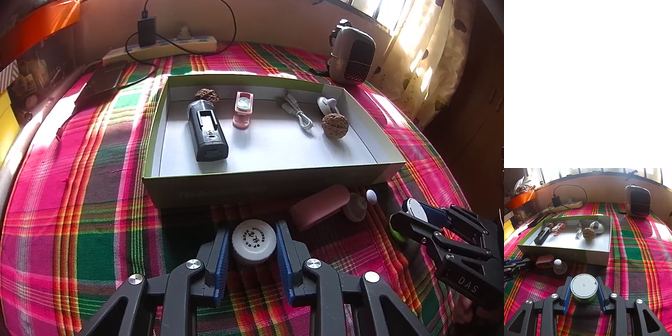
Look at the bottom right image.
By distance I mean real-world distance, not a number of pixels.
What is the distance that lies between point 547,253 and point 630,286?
170 mm

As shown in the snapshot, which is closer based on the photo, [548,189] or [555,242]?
[555,242]

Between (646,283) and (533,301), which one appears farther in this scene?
(646,283)

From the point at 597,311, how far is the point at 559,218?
28.2cm

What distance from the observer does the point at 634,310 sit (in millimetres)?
58

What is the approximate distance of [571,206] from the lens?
434 mm

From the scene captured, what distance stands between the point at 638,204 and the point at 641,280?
11.10 inches

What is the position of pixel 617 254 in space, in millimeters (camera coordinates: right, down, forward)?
(61, 5, 171)

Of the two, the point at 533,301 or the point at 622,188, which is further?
the point at 622,188

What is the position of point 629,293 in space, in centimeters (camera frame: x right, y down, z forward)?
(6.5, 6.3, 11.3)

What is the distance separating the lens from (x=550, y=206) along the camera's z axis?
1.853ft

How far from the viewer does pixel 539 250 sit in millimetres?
168

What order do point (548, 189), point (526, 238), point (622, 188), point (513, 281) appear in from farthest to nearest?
point (548, 189)
point (622, 188)
point (526, 238)
point (513, 281)

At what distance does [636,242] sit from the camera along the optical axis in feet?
0.625

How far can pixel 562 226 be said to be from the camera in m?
0.257

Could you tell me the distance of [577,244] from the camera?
20.5 centimetres

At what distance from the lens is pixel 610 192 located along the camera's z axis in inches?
17.40

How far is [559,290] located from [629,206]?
1.129 feet

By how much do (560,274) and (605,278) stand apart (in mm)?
80

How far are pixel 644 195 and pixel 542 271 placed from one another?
409 mm

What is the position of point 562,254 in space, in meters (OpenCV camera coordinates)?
(-0.048, 0.004, 0.160)

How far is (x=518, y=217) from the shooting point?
450 mm

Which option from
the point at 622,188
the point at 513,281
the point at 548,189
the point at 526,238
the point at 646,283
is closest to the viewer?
the point at 646,283
